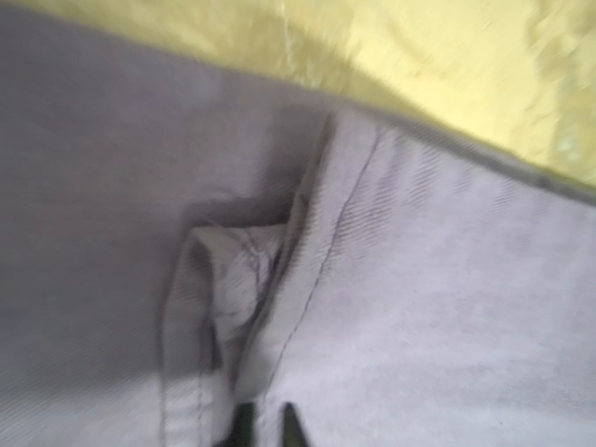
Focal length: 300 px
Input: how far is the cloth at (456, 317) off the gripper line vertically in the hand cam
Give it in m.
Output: up 0.006 metres
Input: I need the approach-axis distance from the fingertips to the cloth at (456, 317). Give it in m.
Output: approximately 0.041 metres
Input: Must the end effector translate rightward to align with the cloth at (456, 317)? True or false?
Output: true
